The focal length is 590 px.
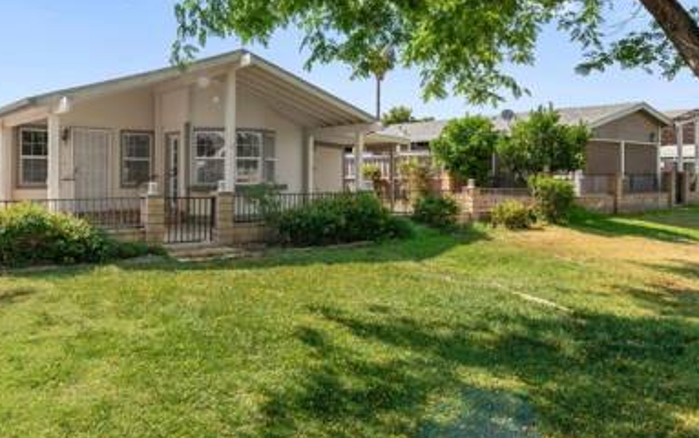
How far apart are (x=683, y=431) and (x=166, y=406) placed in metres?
3.92

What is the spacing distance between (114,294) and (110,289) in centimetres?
35

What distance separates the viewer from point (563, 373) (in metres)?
6.20

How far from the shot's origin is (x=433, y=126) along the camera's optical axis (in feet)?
106

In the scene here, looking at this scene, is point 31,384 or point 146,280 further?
point 146,280

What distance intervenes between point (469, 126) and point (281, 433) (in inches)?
730

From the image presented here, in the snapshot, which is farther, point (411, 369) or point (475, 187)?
point (475, 187)

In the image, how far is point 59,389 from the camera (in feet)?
16.0

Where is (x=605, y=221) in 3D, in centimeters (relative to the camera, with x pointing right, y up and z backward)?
(838, 6, -2159)

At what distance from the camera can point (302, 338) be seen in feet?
22.0

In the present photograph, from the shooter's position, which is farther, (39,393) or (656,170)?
(656,170)

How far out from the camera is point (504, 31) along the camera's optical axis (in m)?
9.44

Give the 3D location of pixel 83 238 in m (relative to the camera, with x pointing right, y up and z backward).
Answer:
(-4.94, -0.34, -10.40)

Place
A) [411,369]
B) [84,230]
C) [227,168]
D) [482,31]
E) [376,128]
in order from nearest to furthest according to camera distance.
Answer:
[411,369] → [482,31] → [84,230] → [227,168] → [376,128]

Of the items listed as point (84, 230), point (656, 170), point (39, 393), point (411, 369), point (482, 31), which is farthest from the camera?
point (656, 170)

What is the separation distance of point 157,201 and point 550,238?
1080 cm

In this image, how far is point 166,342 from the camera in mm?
6188

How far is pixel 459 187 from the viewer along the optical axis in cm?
2225

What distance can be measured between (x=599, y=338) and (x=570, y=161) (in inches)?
623

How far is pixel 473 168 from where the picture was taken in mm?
21674

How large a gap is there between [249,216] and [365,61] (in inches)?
240

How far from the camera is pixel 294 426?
462cm

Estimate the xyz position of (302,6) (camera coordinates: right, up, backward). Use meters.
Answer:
(-0.61, 2.61, -7.01)
